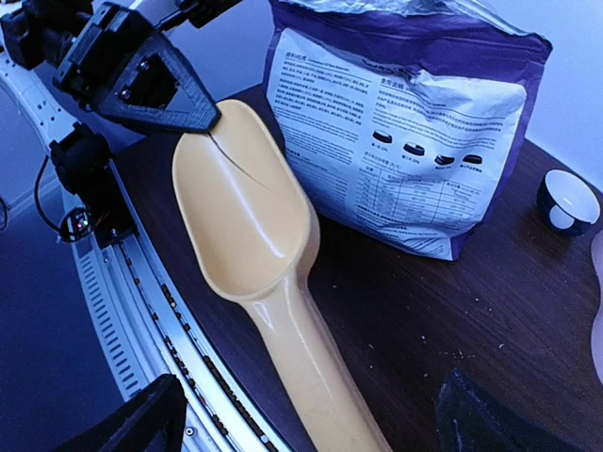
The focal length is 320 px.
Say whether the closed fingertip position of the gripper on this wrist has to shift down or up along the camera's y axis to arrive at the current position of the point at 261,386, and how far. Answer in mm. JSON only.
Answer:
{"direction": "down", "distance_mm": 117}

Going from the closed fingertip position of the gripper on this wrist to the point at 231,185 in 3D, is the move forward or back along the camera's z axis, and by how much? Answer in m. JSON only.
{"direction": "forward", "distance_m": 0.076}

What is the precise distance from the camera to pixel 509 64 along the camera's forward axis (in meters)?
0.175

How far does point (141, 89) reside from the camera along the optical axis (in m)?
0.172

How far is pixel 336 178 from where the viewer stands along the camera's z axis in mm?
310

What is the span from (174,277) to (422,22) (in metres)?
0.390

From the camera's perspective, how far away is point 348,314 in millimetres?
354

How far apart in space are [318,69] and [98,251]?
408 millimetres

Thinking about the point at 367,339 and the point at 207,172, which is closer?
the point at 207,172

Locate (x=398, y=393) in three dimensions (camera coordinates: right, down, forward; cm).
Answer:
(9.6, 17.7, 29.3)

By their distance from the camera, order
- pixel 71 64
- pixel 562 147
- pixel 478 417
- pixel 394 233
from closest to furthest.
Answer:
1. pixel 478 417
2. pixel 71 64
3. pixel 394 233
4. pixel 562 147

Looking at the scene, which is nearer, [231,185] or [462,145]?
[231,185]

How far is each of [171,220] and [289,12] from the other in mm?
343

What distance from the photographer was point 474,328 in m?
0.330

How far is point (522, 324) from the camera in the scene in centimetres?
32.4

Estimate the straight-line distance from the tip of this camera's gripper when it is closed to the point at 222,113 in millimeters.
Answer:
152

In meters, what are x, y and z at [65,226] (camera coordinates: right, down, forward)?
(-0.429, 0.005, 0.458)

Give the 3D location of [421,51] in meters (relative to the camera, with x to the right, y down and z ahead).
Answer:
(0.080, -0.119, 0.189)

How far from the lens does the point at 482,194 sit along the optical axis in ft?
0.830

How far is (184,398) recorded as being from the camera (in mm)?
96

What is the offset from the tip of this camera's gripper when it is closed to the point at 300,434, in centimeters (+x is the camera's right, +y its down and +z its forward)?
(-0.8, 15.6, 17.9)

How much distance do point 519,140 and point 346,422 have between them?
0.773ft

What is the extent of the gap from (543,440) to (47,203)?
0.738 m

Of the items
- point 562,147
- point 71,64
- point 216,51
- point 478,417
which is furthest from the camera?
point 216,51

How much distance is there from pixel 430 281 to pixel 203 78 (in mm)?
640

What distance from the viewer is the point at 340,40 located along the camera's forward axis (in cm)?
21.6

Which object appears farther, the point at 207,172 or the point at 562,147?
the point at 562,147
